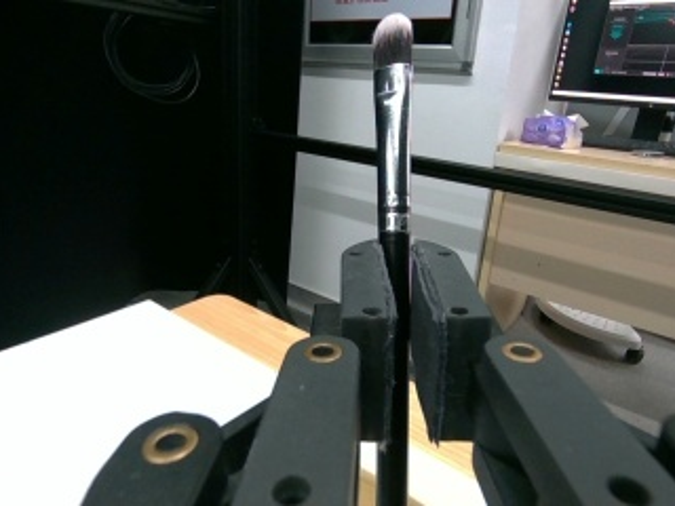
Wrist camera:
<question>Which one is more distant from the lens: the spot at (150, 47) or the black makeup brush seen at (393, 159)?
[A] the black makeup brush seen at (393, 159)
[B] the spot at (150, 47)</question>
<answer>B</answer>
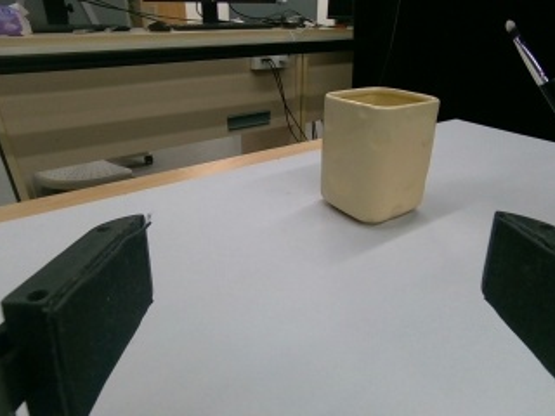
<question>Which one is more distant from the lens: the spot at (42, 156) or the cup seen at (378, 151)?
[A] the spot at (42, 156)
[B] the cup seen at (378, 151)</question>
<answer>A</answer>
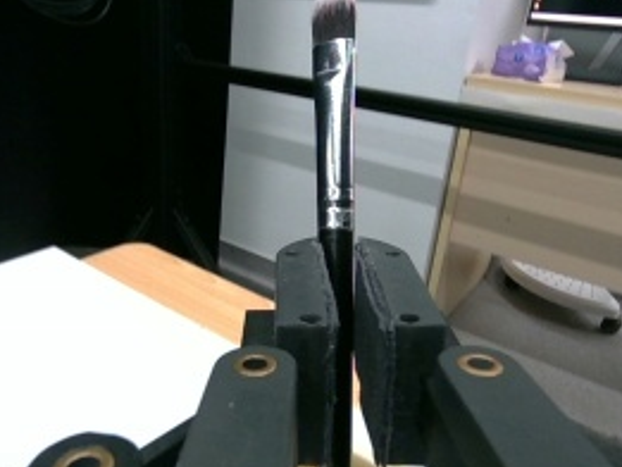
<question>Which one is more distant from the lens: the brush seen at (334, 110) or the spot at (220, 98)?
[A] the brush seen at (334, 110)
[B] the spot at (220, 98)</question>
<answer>B</answer>
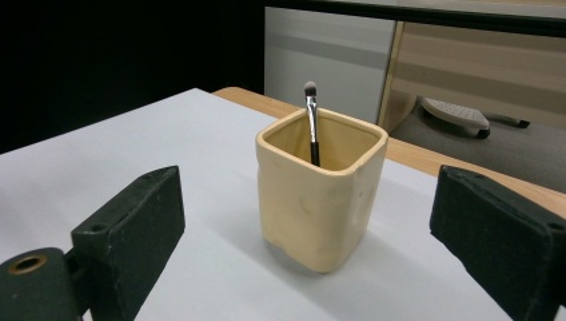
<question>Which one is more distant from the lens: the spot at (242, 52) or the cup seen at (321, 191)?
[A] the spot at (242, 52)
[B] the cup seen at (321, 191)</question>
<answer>A</answer>
